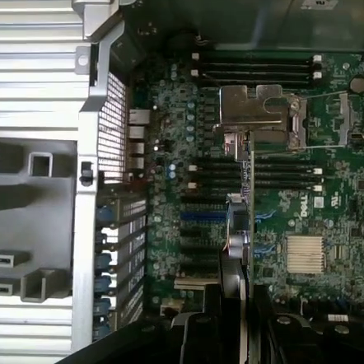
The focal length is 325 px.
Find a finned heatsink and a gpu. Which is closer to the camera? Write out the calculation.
Finned heatsink: pixel (311, 256), depth ~ 38.8 cm
Gpu: pixel (245, 241), depth ~ 13.6 cm
Compare the depths: 13.6 < 38.8
Answer: gpu
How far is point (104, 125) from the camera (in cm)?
26.8
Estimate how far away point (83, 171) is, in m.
0.253
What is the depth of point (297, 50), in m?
0.400
